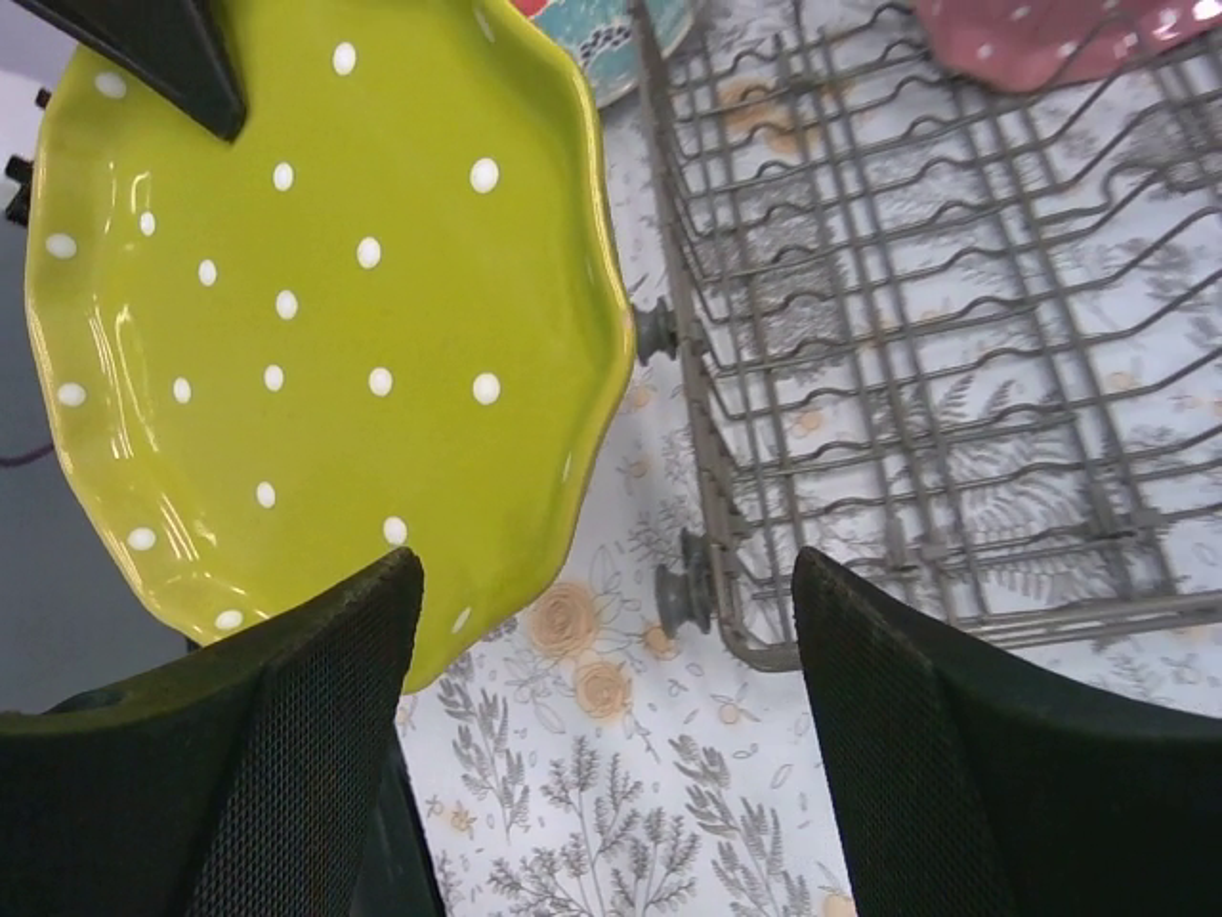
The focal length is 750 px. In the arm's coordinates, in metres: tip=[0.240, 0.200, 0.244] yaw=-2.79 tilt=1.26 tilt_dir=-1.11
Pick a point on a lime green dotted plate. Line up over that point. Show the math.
Lime green dotted plate: at (333, 339)
Going straight down, the gripper lands at: (721, 650)
Offset right in the picture ≈ -0.075 m
Offset up in the picture ≈ 0.064 m
Picture right, in the arm's axes = (cos(yaw), sin(yaw)) = (cos(-2.79), sin(-2.79)) = (-0.939, -0.344)
Picture up, in the arm's axes = (-sin(yaw), cos(yaw)) = (0.344, -0.939)
Move = offset right * picture right + offset up * picture up = -0.075 * (-0.939, -0.344) + 0.064 * (0.344, -0.939) = (0.092, -0.034) m
Goal = tip + move = (0.240, 0.200) + (0.092, -0.034) = (0.332, 0.166) m
Distance to move = sqrt(0.092^2 + (-0.034)^2) = 0.098 m
Lined up to begin with (within 0.02 m)? 0.098 >= 0.02, so no
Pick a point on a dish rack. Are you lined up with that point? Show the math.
Dish rack: at (940, 316)
Going straight down, the gripper lands at: (721, 650)
Offset right in the picture ≈ 0.102 m
Offset up in the picture ≈ 0.169 m
Picture right, in the arm's axes = (cos(yaw), sin(yaw)) = (cos(-2.79), sin(-2.79)) = (-0.939, -0.344)
Picture up, in the arm's axes = (-sin(yaw), cos(yaw)) = (0.344, -0.939)
Move = offset right * picture right + offset up * picture up = 0.102 * (-0.939, -0.344) + 0.169 * (0.344, -0.939) = (-0.038, -0.194) m
Goal = tip + move = (0.240, 0.200) + (-0.038, -0.194) = (0.202, 0.006) m
Distance to move = sqrt((-0.038)^2 + (-0.194)^2) = 0.198 m
Lined up (within 0.02 m)? 0.198 >= 0.02, so no
